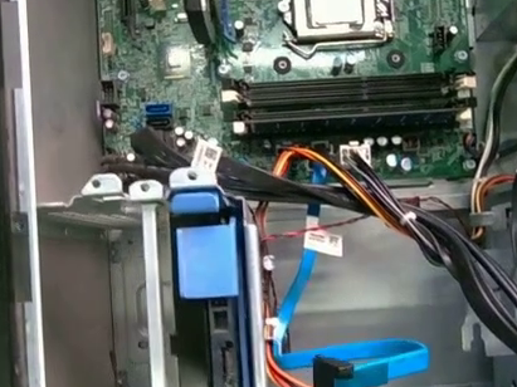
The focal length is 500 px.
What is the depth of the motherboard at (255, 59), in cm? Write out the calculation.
Physical size ≈ 24.2 cm
Endpoints: (101, 59), (471, 59)
Size in pixels = 471 - 101 = 370 px
Distance = focal length * physical size / size in pixels = 500 * 24.2 / 370 = 32.7 cm
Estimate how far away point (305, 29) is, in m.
0.322
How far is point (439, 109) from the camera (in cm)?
29.5
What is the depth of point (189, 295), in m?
0.184
